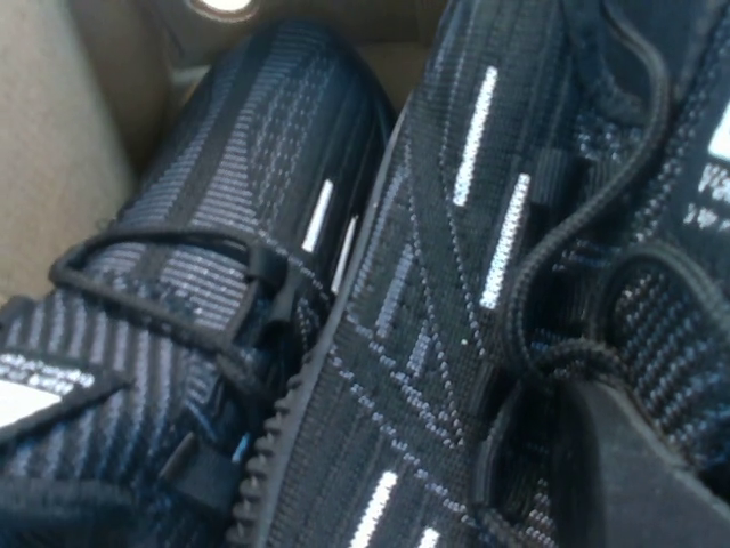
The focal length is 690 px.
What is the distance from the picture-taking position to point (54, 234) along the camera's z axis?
219 millimetres

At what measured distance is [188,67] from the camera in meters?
0.288

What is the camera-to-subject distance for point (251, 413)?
0.517ft

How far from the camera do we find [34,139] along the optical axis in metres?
0.211

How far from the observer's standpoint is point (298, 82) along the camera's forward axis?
8.31 inches

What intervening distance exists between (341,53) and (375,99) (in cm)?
1.9

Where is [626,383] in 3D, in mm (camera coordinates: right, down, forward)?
(39, 14, 101)

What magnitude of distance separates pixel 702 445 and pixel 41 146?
0.198 meters

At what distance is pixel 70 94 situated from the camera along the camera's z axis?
226 mm

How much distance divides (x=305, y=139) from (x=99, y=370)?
9.0cm

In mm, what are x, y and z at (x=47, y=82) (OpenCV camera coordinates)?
(-97, -64, 216)

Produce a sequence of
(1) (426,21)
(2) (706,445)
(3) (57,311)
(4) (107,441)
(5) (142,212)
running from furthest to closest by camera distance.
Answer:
1. (1) (426,21)
2. (5) (142,212)
3. (3) (57,311)
4. (4) (107,441)
5. (2) (706,445)

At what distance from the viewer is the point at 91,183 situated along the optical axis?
23.7 centimetres

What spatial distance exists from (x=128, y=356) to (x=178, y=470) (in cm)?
2.6

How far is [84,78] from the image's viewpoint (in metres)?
0.233

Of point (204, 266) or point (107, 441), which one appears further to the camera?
point (204, 266)

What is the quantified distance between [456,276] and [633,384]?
0.035 m

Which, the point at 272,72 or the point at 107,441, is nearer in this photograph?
the point at 107,441

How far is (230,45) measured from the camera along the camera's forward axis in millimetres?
276

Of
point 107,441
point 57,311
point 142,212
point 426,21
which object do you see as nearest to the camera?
point 107,441

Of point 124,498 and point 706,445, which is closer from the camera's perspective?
point 706,445

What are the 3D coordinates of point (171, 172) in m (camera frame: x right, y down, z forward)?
(-0.053, -0.033, 0.196)
